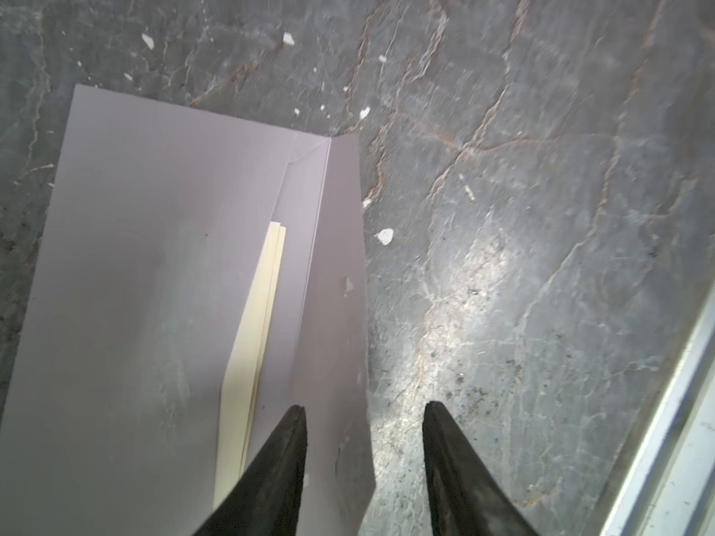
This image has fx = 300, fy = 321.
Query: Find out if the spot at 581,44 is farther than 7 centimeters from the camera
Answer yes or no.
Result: yes
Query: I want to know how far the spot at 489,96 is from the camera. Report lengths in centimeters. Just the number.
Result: 14.3
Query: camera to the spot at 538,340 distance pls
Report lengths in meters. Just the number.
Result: 0.144
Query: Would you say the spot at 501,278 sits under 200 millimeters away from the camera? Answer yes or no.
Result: yes
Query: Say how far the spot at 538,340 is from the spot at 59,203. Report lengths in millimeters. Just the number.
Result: 222
